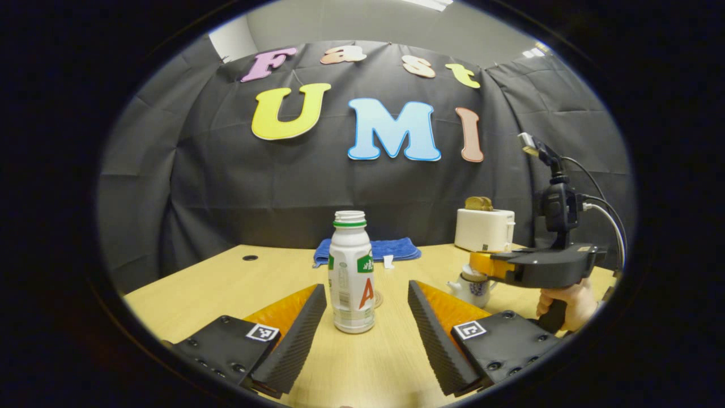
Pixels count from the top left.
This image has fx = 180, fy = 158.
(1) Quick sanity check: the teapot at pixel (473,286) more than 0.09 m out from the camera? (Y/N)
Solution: Y
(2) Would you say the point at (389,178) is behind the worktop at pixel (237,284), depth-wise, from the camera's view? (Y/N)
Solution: Y
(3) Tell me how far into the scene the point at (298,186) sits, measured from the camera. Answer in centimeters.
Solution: approximately 65.0 cm
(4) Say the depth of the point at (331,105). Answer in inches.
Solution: approximately 25.6 in
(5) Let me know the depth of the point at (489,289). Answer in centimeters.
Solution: approximately 23.2 cm
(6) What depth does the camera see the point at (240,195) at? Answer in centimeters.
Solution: approximately 63.8 cm
